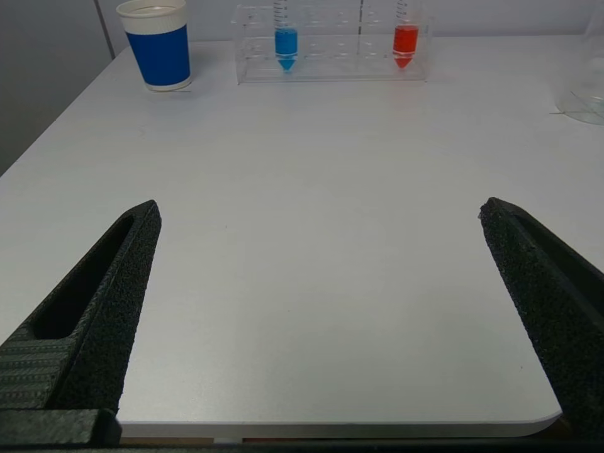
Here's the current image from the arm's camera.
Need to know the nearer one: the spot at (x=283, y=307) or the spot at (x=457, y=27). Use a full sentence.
In the depth comparison of the spot at (x=283, y=307) and the spot at (x=457, y=27), the closer one is the spot at (x=283, y=307).
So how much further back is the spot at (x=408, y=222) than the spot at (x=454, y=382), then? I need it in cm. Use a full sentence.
The spot at (x=408, y=222) is more remote from the camera than the spot at (x=454, y=382) by 9.7 cm.
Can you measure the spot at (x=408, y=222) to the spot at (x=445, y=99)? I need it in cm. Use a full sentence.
The Euclidean distance from the spot at (x=408, y=222) to the spot at (x=445, y=99) measures 23.2 cm.
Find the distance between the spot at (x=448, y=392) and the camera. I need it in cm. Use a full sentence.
In this image, the depth of the spot at (x=448, y=392) is roughly 22.1 cm.
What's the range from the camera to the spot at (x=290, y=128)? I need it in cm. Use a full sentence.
The spot at (x=290, y=128) is at a depth of 43.9 cm.
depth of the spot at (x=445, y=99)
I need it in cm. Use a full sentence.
The range from the camera to the spot at (x=445, y=99) is 48.1 cm.
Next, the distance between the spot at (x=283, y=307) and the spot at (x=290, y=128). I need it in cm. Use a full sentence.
The distance separating the spot at (x=283, y=307) and the spot at (x=290, y=128) is roughly 23.6 cm.
